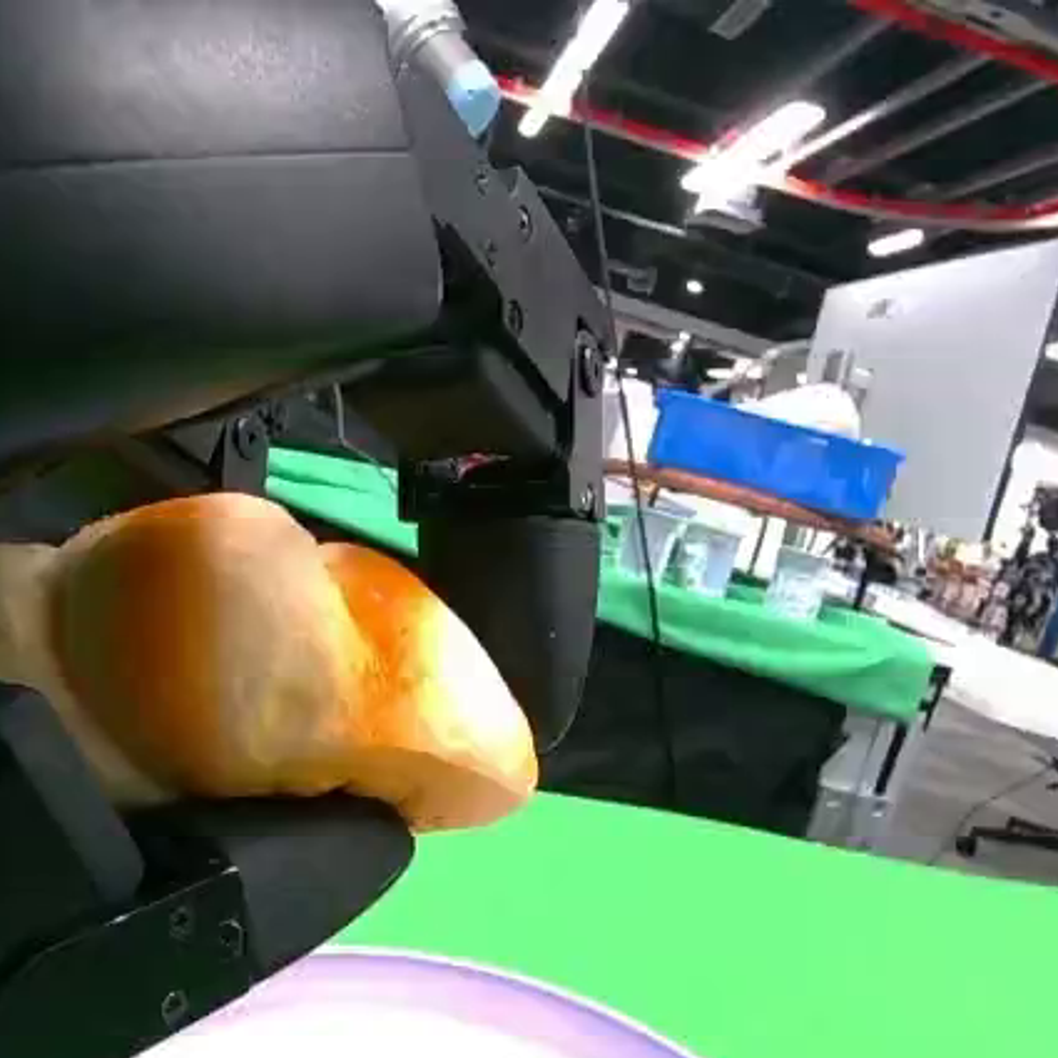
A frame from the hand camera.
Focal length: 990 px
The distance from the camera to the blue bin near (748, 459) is 37 inches.
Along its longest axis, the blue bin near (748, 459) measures 9 inches.
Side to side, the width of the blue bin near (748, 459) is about 3 inches.
